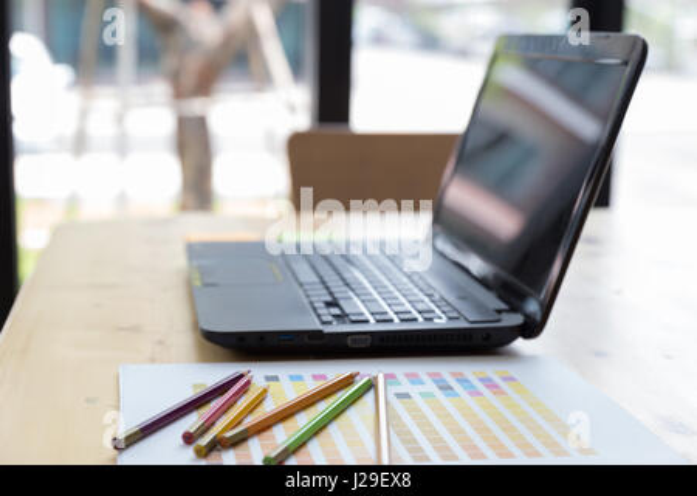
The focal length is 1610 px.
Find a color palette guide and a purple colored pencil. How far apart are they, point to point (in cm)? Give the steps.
Color palette guide: at (415, 413), depth ≈ 112.3 cm
Purple colored pencil: at (175, 411), depth ≈ 110.7 cm
Difference across the image ≈ 16.5 cm
Depth difference = 112.3 - 110.7 = 1.6 cm
Total distance = sqrt(difference across the image^2 + depth difference^2) = sqrt(16.5^2 + 1.6^2) = 16.6 cm
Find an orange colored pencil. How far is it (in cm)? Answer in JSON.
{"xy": [285, 409], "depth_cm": 110.9}
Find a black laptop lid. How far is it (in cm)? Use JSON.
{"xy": [536, 161], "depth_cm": 138.8}
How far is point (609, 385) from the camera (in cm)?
120.9
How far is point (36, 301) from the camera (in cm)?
142.1
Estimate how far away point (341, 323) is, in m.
1.274
